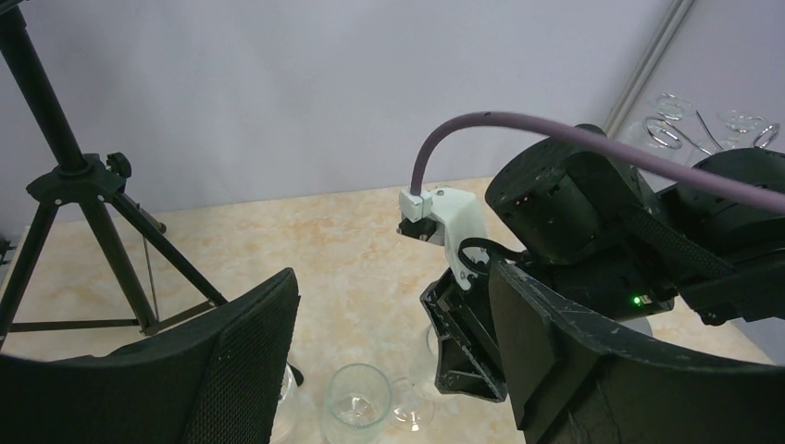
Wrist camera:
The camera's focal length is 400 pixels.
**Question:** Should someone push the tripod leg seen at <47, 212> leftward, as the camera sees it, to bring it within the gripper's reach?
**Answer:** no

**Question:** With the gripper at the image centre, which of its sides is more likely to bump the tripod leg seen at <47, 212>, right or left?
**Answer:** left

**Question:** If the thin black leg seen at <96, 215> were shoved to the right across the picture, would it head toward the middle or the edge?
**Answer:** the middle

